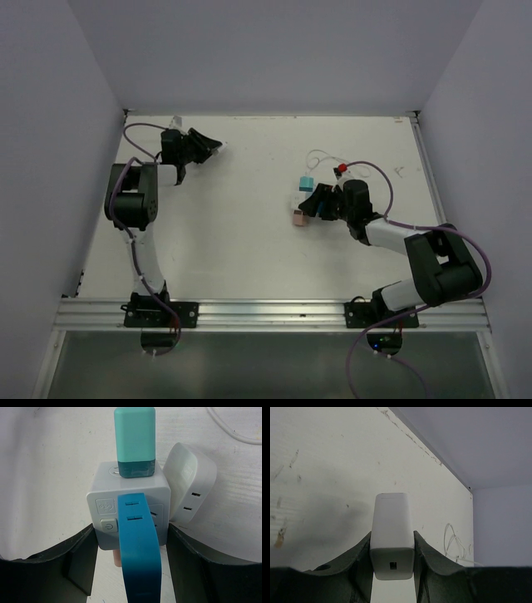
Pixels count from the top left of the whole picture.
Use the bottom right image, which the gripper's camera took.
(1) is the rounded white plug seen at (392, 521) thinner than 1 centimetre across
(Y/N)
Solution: N
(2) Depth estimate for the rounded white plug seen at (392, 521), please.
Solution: Depth: 0.115 metres.
